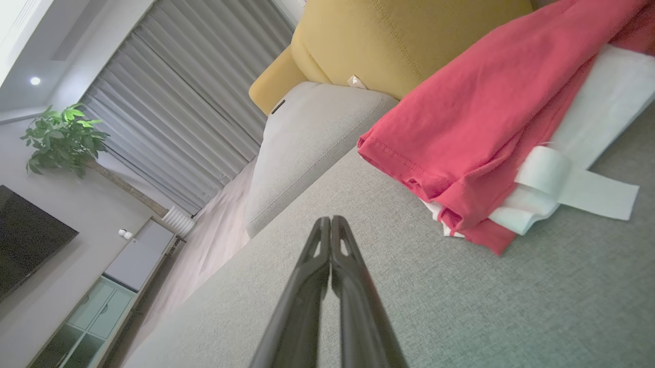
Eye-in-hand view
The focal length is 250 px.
The spot at pixel x=174, y=74 — depth (metres)? Just the number.

3.23

Taking 4m as the threshold, is the spot at pixel x=307, y=93 beyond it from the camera? Return a boolean.

false

Does the spot at pixel x=226, y=59 sit beyond the 1.5m mark from the camera? Return a boolean.

true

The spot at pixel x=307, y=93 to the spot at pixel x=493, y=187, how far (metres)? Just the number.

1.52

From this vantage point, how far off is the spot at pixel x=136, y=93 (metres)? Just the number.

3.24

in the picture how much farther away the spot at pixel x=76, y=82 is than the spot at pixel x=493, y=187
I need it in metres. Just the number.

2.76

Report the depth value at the spot at pixel x=517, y=256. I need it in metres. Just the number.

0.15

how far is it the spot at pixel x=174, y=74 to the spot at pixel x=76, y=82
I need it in metres. Just the number.

1.13

